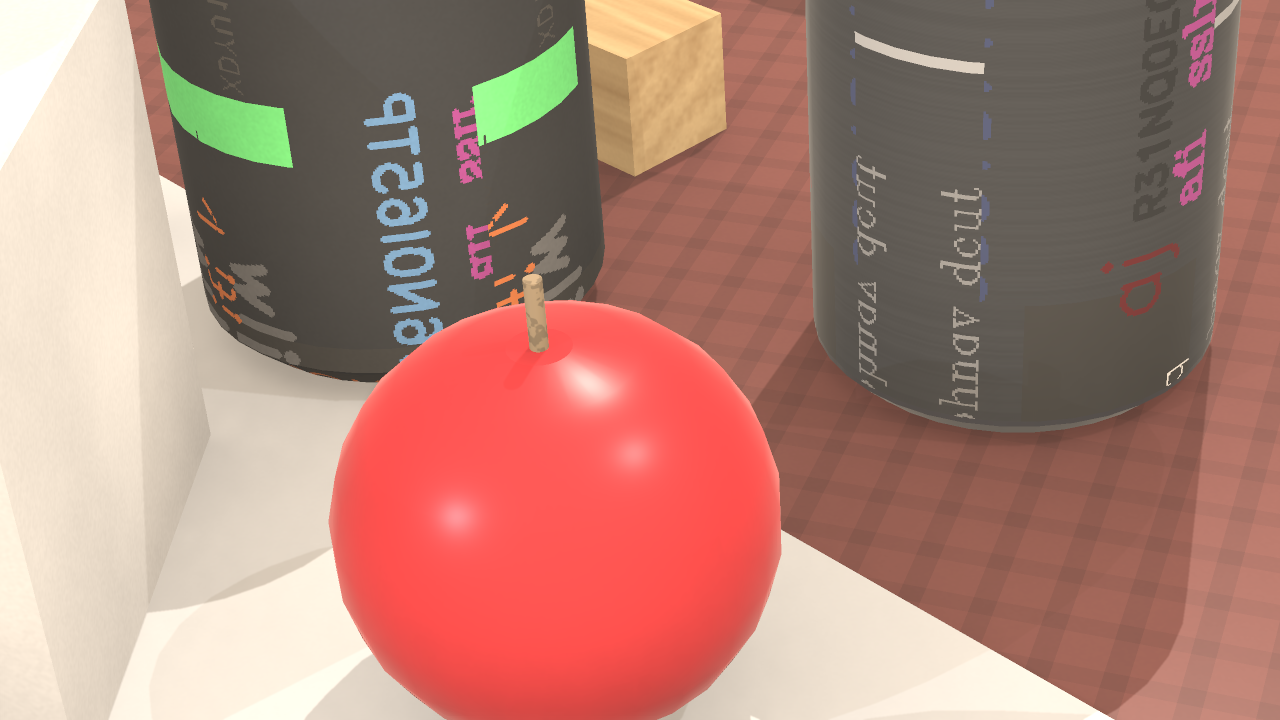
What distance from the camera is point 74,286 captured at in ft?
1.056

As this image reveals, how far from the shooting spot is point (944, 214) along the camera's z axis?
0.356 metres

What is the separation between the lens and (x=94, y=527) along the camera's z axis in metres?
0.329

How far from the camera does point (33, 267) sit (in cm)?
30.6

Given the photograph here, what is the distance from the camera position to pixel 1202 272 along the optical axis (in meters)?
0.374

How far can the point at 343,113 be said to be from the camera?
1.199 ft

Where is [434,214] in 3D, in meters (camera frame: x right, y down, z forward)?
(-0.032, -0.023, 0.377)

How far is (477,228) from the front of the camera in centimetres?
38.2

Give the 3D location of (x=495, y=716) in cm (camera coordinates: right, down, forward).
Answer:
(-1.8, 4.5, 30.4)

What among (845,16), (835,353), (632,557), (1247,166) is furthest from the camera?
(1247,166)

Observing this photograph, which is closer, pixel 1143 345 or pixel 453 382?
pixel 453 382

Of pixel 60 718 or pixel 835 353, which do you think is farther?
pixel 835 353

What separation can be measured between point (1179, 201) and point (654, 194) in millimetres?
119

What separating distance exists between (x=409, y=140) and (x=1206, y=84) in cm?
12.0

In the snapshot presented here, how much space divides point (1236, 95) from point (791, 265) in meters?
0.105

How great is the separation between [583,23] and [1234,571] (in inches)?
5.34

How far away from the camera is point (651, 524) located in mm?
293

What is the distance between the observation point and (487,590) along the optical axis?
0.292 meters

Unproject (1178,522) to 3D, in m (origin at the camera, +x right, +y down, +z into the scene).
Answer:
(0.080, 0.024, 0.358)

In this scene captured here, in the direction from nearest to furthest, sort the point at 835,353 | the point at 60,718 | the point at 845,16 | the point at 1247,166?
the point at 60,718, the point at 845,16, the point at 835,353, the point at 1247,166

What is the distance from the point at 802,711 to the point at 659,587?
0.043 metres

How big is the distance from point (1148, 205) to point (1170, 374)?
3.4cm

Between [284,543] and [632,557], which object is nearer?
[632,557]
